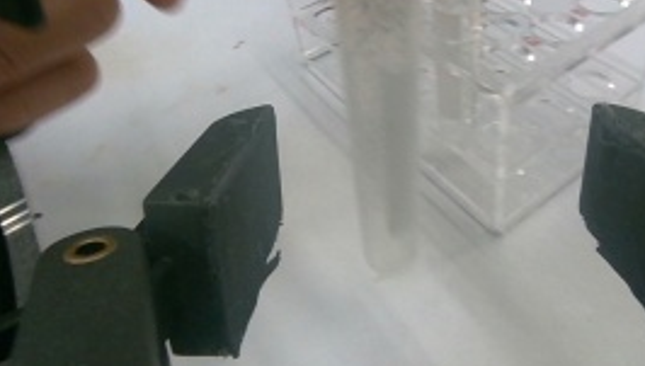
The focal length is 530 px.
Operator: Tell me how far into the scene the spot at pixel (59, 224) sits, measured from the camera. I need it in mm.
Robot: Approximately 254 mm.
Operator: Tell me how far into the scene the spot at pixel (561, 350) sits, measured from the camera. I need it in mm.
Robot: Approximately 169 mm.
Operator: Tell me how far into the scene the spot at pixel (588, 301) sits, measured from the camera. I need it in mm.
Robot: Approximately 177 mm.
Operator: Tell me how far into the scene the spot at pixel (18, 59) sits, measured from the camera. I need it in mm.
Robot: Approximately 136 mm.
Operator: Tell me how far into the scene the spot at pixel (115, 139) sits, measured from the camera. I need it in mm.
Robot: Approximately 285 mm.
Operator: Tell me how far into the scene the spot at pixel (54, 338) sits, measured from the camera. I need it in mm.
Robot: Approximately 60 mm.
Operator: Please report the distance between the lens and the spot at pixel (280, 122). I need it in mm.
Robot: Approximately 269 mm.
